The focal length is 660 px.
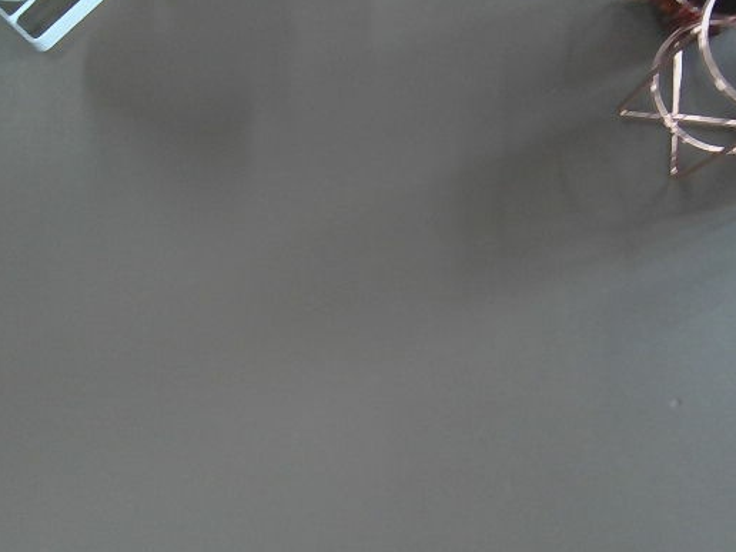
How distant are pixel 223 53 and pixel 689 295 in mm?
348

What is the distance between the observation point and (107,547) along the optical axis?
40.9cm

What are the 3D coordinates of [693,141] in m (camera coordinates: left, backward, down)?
(-0.215, -0.434, -0.089)

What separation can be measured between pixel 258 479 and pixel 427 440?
108 millimetres

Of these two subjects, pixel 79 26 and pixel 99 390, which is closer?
pixel 99 390

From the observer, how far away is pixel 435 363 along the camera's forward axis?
42.2 centimetres

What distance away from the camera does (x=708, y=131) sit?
17.31 inches

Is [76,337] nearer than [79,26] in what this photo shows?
Yes

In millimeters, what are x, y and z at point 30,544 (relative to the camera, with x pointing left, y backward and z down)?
(208, -410, 165)

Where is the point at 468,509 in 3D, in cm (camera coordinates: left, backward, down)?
(-6.2, -40.9, 14.5)

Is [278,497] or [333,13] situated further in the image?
[333,13]

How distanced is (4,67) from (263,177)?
0.192 metres

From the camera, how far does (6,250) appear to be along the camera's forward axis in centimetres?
43.7

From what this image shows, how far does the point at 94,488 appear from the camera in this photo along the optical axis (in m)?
0.415

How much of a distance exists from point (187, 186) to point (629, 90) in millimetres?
302

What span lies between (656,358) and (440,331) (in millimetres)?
139

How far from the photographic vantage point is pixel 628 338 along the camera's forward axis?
0.421 m

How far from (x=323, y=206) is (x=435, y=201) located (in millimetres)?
74

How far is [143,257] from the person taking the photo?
0.434 m

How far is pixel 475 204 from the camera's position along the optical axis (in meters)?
0.435

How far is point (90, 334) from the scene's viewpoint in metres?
0.428
